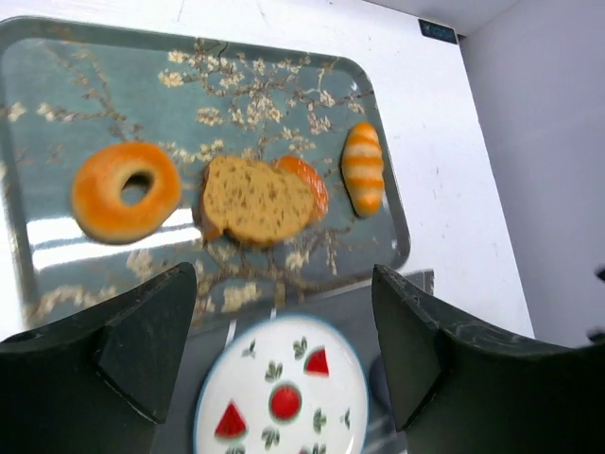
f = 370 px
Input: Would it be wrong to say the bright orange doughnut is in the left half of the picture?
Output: no
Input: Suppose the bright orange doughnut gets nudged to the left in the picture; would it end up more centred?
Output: no
